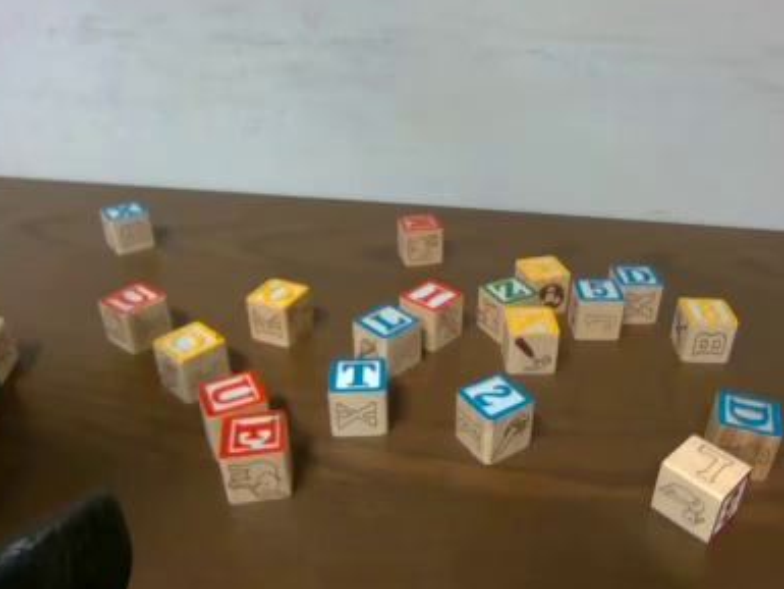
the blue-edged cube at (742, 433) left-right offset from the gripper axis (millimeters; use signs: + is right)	140
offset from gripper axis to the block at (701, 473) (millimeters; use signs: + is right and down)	(111, 120)
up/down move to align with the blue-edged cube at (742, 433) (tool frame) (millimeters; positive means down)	117
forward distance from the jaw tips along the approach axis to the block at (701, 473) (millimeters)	170
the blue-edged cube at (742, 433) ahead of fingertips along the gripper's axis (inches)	8
